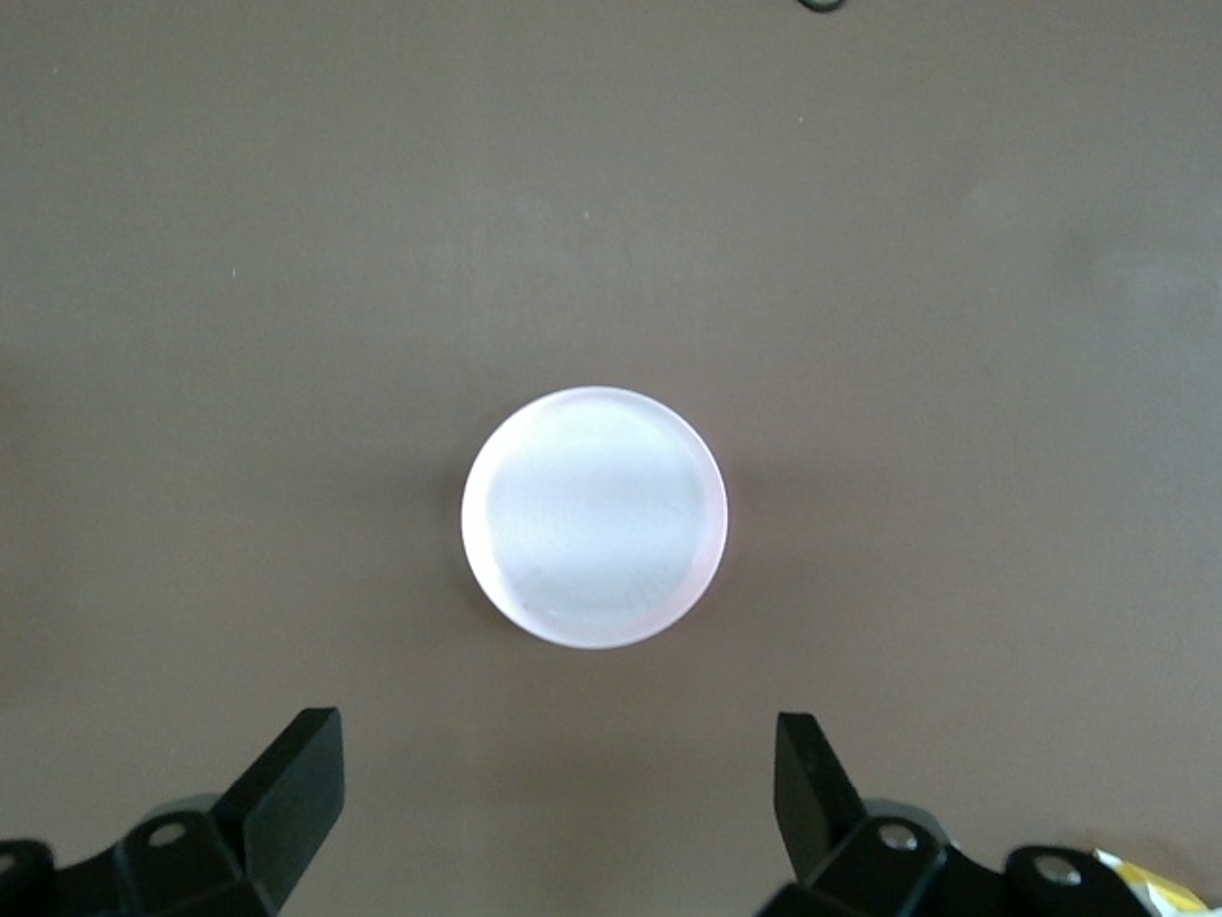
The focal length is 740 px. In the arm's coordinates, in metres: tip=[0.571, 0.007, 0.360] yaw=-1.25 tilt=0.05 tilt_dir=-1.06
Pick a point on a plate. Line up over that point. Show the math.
Plate: pixel (596, 514)
Spot straight below the gripper: (569, 491)
Gap right in the picture ≈ 0.020 m
Gap up in the picture ≈ -0.017 m
Picture right, in the arm's axes = (cos(yaw), sin(yaw)) = (cos(-1.25), sin(-1.25)) = (0.315, -0.949)
Picture up, in the arm's axes = (-sin(yaw), cos(yaw)) = (0.949, 0.315)
Move = gap right * picture right + gap up * picture up = 0.020 * (0.315, -0.949) + (-0.017) * (0.949, 0.315) = (-0.010, -0.024) m
New position = tip + move = (0.571, 0.007) + (-0.010, -0.024) = (0.561, -0.017) m
Length of the move = sqrt((-0.010)^2 + (-0.024)^2) = 0.026 m
Lined up before moving (within 0.02 m)? 0.026 >= 0.02, so no
